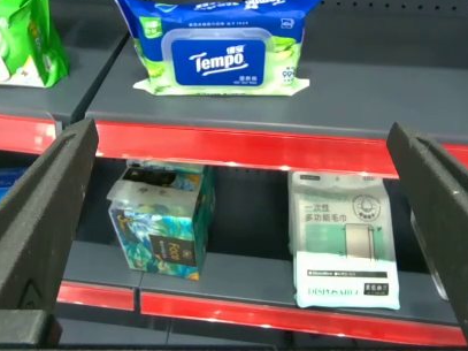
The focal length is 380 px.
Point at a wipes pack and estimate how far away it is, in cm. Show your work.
Pixel: (215, 47)
Edge pixels: (135, 45), (302, 44)
Apparent size = √((302 - 135)² + (45 - 44)²) = 167 px
Physical size ≈ 17.2 cm
Depth = focal length × physical size / apparent size = 380 × 17.2 / 167 = 39.1 cm
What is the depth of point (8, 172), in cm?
74.2
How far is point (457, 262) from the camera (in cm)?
9.1
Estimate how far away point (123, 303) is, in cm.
67.1
